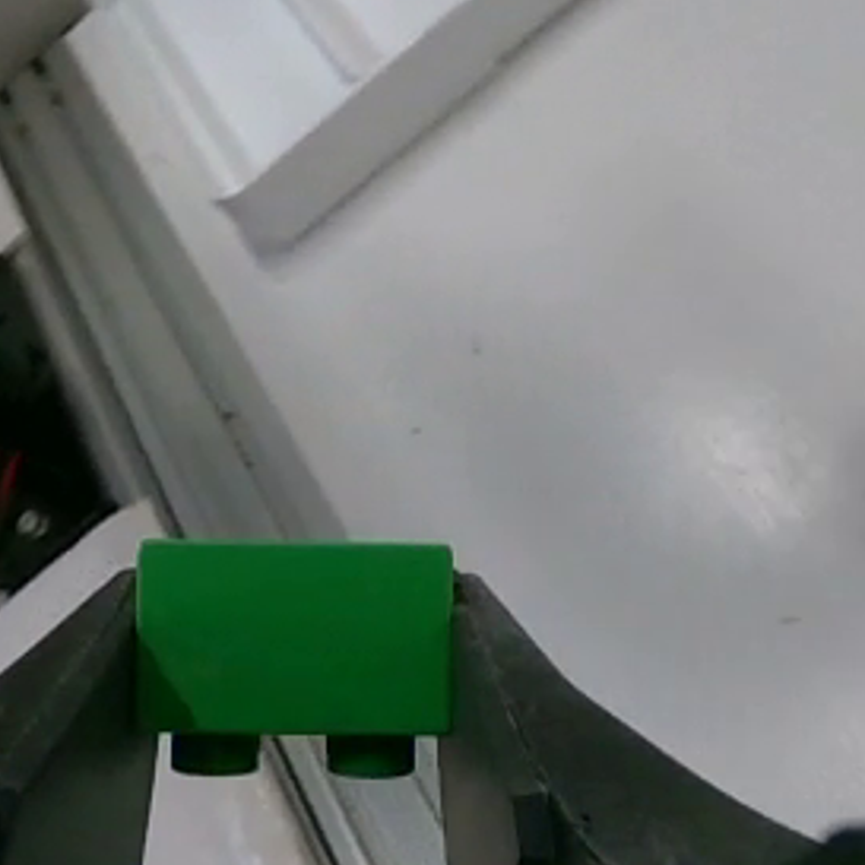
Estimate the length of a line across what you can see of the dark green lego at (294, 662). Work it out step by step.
Real size ≈ 1.9 cm
Endpoints: (293, 732), (296, 545)
Size in the image = √((296 - 293)² + (732 - 545)²) = 187 px
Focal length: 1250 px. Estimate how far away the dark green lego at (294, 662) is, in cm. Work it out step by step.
Depth = focal length · real size / size in the image = 1250 · 1.9 / 187 = 12.7 cm
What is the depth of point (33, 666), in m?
0.109
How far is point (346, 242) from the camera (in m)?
0.545
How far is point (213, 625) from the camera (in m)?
0.128
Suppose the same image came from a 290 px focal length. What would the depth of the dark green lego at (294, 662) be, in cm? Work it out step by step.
Depth = focal length · real size / size in the image = 290 · 1.9 / 187 = 2.9 cm
